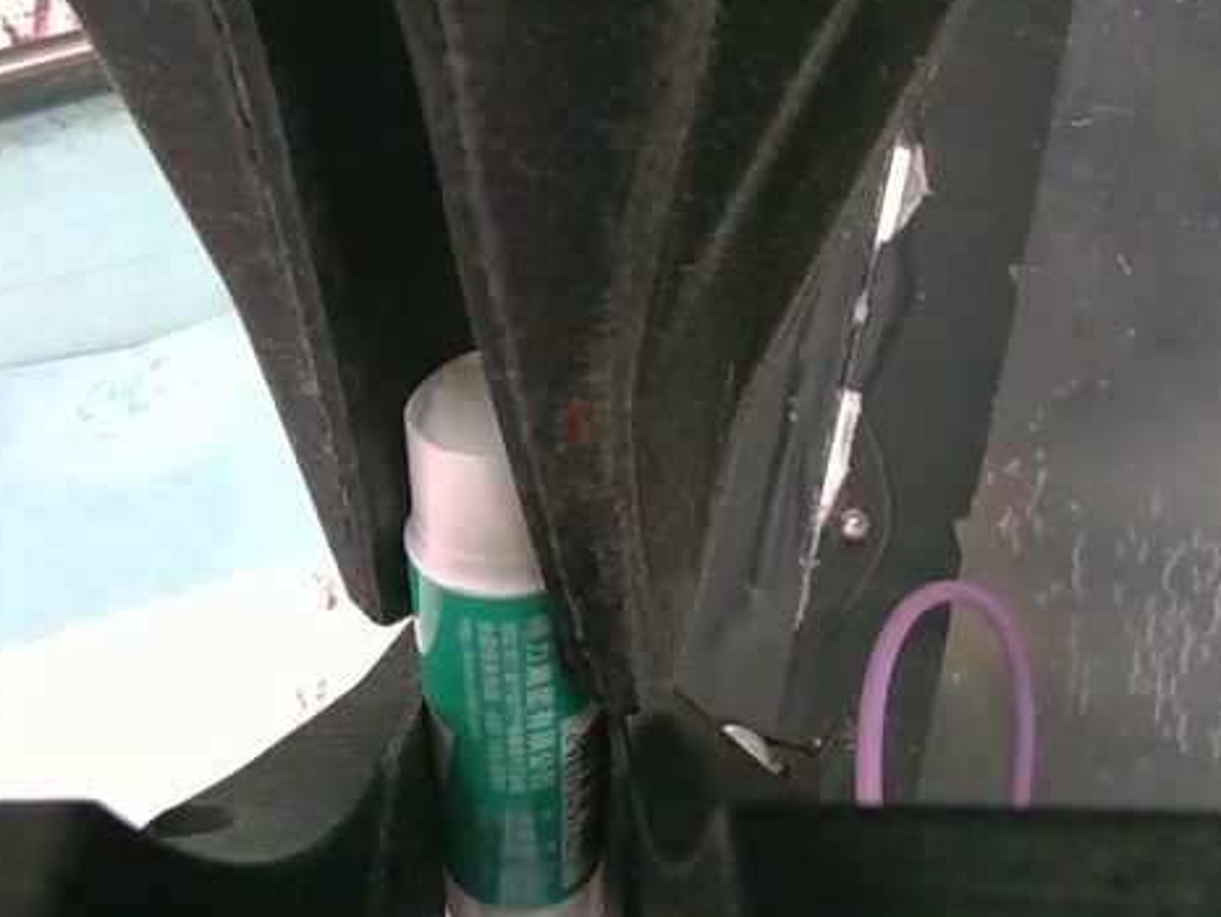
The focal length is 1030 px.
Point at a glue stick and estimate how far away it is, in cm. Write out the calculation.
Position in the image: (520, 734)
Edge pixels: (423, 671), (559, 655)
Span in pixels = √((559 − 423)² + (671 − 655)²) = 137 px
Actual span ≈ 1.4 cm
Depth = focal length × actual span / span in pixels = 1030 × 1.4 / 137 = 10.5 cm
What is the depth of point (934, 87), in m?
0.388
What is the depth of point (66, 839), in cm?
3.3
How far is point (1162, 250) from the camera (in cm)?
41.0
